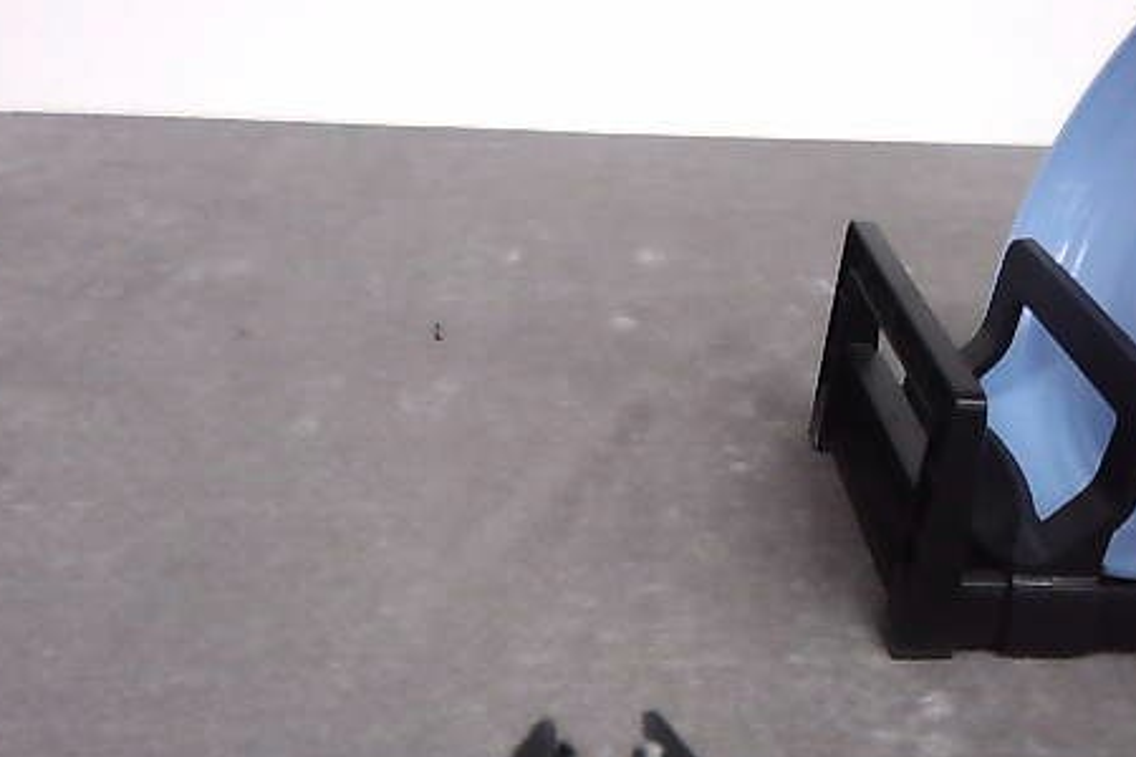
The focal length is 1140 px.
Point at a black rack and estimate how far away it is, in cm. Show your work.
Position in the image: (980, 576)
Opposite edges: (1093, 301), (1093, 649)
Apparent size = 649 - 301 = 348 px
Actual size ≈ 9.6 cm
Distance from the camera = focal length * actual size / apparent size = 1140 * 9.6 / 348 = 31.4 cm
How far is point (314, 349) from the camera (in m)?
0.449
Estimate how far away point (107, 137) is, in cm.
66.2
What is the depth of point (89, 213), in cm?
56.3
